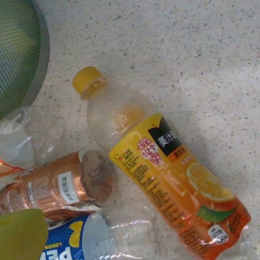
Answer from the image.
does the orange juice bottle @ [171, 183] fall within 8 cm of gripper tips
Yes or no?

No

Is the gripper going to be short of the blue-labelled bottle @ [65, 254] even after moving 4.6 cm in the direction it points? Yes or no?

Yes

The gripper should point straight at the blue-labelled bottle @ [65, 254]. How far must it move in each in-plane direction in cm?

Left: 8.7 cm, then down: 11.9 cm

